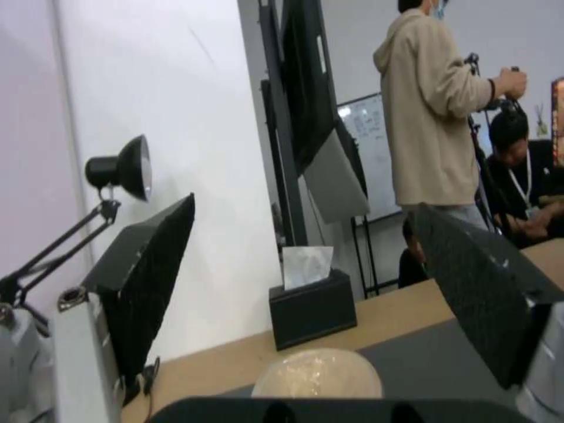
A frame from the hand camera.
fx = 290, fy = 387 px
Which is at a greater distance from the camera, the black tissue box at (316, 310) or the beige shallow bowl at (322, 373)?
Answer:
black tissue box
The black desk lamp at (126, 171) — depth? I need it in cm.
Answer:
65.5
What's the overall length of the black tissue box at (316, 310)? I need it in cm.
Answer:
19.4
